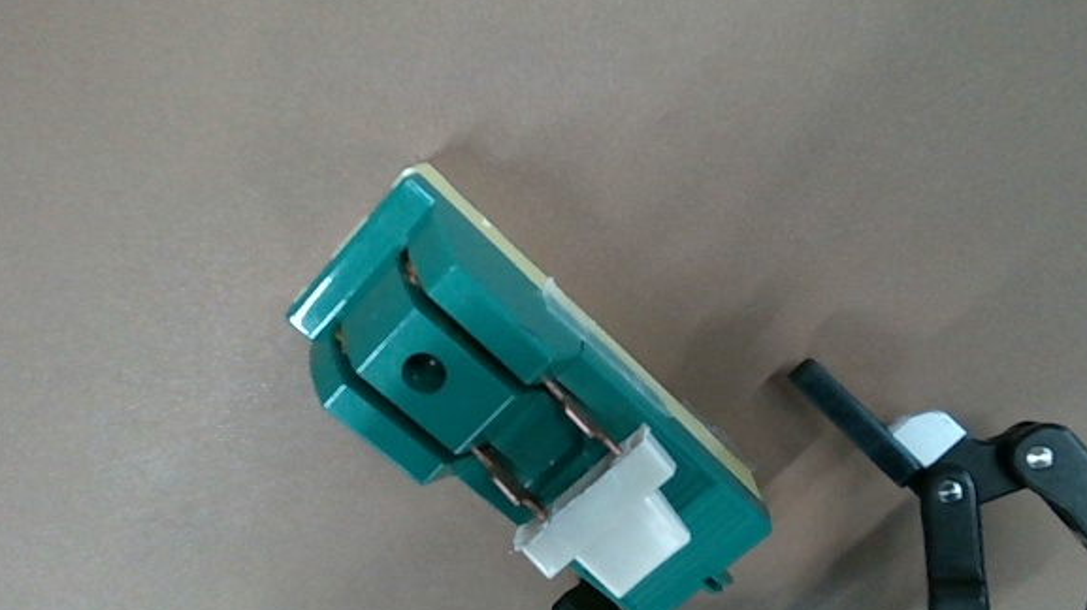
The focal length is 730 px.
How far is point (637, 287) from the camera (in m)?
0.181
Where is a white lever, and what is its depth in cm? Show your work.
Location: (611, 526)
Endpoints: (576, 482), (651, 571)
Size in the image = sqrt((651 - 576)^2 + (571 - 482)^2) = 116 px
True size ≈ 2.6 cm
Depth = focal length * true size / size in the image = 730 * 2.6 / 116 = 16.4 cm
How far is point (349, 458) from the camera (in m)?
0.198
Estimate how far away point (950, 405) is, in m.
0.195
